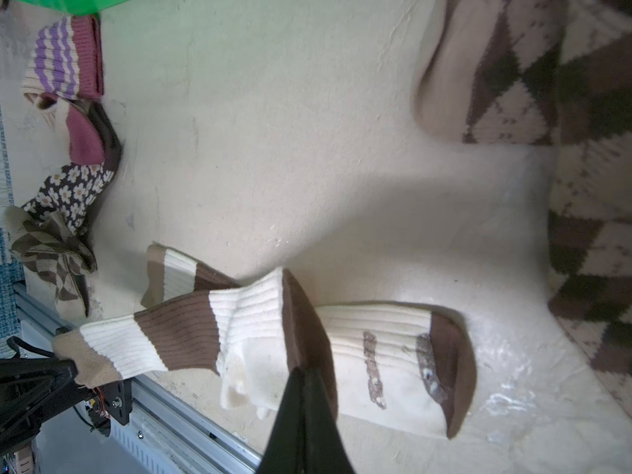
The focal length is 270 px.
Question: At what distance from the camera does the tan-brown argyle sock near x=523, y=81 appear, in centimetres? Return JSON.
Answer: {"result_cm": 11.9}

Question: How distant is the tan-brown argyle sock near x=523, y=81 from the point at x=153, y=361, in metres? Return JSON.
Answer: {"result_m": 0.309}

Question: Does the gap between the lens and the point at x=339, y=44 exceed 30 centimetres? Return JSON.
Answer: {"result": false}

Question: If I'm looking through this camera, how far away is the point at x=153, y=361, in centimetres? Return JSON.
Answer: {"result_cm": 23.1}

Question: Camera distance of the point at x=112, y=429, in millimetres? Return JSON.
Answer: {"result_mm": 376}

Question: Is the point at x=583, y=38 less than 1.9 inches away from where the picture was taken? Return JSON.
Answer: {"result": false}

